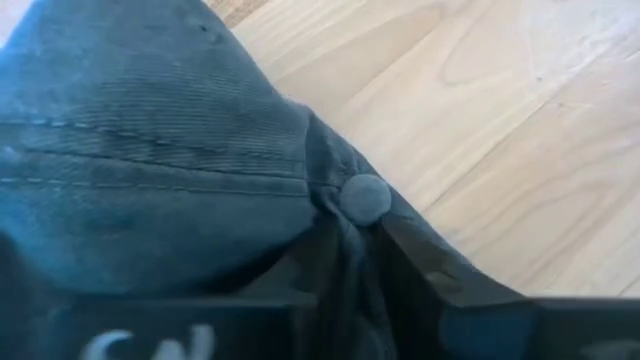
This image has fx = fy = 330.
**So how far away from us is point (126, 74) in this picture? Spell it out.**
Seven centimetres.

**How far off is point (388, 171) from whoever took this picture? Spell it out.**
Ten centimetres.

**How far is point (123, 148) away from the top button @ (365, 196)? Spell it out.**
Six centimetres.

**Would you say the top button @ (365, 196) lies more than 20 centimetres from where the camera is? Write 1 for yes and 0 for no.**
0

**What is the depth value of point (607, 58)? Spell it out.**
Ten centimetres.

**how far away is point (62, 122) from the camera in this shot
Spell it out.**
Seven centimetres.

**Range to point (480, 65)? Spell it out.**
Ten centimetres.

